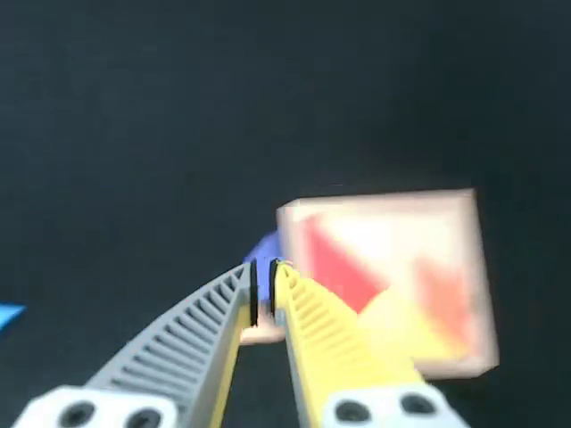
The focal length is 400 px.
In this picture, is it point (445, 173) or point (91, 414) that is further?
point (445, 173)

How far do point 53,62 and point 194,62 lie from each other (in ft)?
0.309

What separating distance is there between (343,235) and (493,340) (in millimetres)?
120

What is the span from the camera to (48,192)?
27.2 centimetres

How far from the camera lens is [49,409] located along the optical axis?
70 millimetres

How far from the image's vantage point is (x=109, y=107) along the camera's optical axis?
0.272m

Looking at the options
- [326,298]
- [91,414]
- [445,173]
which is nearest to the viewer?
[91,414]

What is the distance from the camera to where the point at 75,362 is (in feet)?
0.894

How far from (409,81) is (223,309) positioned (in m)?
0.217

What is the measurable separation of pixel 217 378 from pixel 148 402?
0.022 metres

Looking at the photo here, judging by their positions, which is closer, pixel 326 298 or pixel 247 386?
pixel 326 298

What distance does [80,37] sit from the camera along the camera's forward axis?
27.1 cm

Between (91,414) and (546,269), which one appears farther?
(546,269)

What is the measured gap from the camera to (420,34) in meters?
0.266

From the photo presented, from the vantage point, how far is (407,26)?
266 mm

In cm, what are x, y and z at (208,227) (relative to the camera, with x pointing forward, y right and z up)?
(27.1, -4.5, -1.3)

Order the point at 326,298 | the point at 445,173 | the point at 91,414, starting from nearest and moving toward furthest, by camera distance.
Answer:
the point at 91,414 → the point at 326,298 → the point at 445,173

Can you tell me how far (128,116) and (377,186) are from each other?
0.172 meters

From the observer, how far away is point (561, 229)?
266 mm

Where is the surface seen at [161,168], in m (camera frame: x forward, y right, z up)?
(0.272, -0.076, 0.027)

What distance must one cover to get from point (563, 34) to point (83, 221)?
1.119 feet

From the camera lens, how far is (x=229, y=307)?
10.7 cm

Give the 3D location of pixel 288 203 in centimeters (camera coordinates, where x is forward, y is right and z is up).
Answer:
(26.9, 0.8, 0.3)
